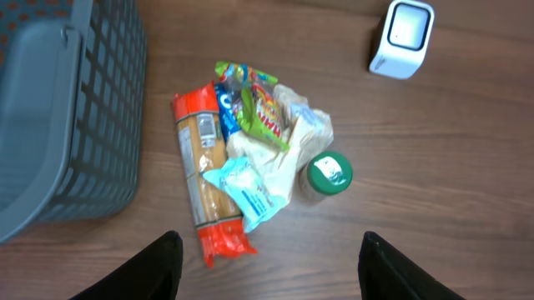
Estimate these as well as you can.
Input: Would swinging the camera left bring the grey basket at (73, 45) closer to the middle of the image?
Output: yes
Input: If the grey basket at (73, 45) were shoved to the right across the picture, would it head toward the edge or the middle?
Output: the middle
